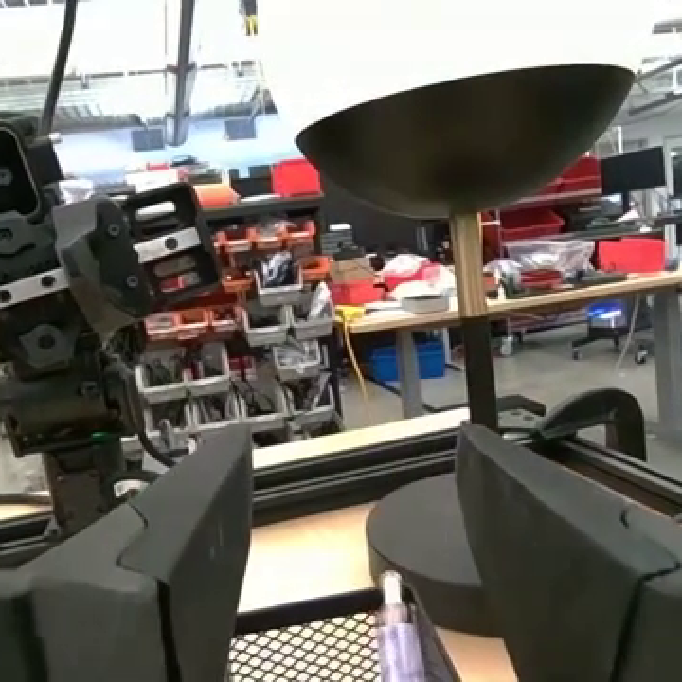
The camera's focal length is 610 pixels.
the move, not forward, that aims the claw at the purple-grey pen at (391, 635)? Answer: Needs 1.4 cm right and 6.4 cm down to point at the purple-grey pen at (391, 635).
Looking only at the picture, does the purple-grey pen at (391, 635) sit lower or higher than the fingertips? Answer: The purple-grey pen at (391, 635) is lower in the picture.
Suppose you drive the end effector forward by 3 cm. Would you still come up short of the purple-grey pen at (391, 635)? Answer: No.
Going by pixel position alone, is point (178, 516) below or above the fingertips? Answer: Point (178, 516) appears below the fingertips in the image.
